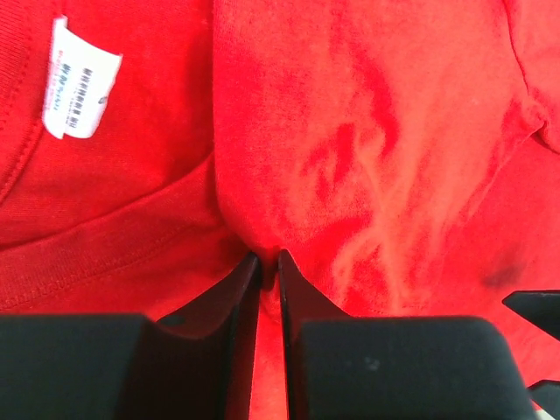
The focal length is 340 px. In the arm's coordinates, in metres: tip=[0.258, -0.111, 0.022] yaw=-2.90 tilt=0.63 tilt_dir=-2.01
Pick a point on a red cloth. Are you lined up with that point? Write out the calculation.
Red cloth: pixel (267, 249)
Where the gripper would land if lowered vertically: (267, 257)
Offset right in the picture ~ -0.001 m
Offset up in the picture ~ 0.005 m
Picture right, in the arm's axes = (cos(yaw), sin(yaw)) = (cos(-2.90), sin(-2.90)) = (-0.971, -0.239)
Picture up, in the arm's axes = (-sin(yaw), cos(yaw)) = (0.239, -0.971)
Move = offset right * picture right + offset up * picture up = -0.001 * (-0.971, -0.239) + 0.005 * (0.239, -0.971) = (0.002, -0.005) m
Target = tip + move = (0.258, -0.111) + (0.002, -0.005) = (0.260, -0.116) m
Length of the move = sqrt(0.002**2 + (-0.005)**2) = 0.005 m
Lined up (within 0.02 m)? 0.005 < 0.02, so yes
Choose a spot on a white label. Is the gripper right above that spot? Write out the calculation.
White label: pixel (80, 79)
Where the gripper would land if lowered vertically: (267, 257)
Offset right in the picture ~ -0.057 m
Offset up in the picture ~ 0.074 m
Picture right, in the arm's axes = (cos(yaw), sin(yaw)) = (cos(-2.90), sin(-2.90)) = (-0.971, -0.239)
Picture up, in the arm's axes = (-sin(yaw), cos(yaw)) = (0.239, -0.971)
Move = offset right * picture right + offset up * picture up = -0.057 * (-0.971, -0.239) + 0.074 * (0.239, -0.971) = (0.073, -0.058) m
Target = tip + move = (0.258, -0.111) + (0.073, -0.058) = (0.331, -0.169) m
Length of the move = sqrt(0.073**2 + (-0.058)**2) = 0.093 m
Lined up (within 0.02 m)? 0.093 >= 0.02, so no
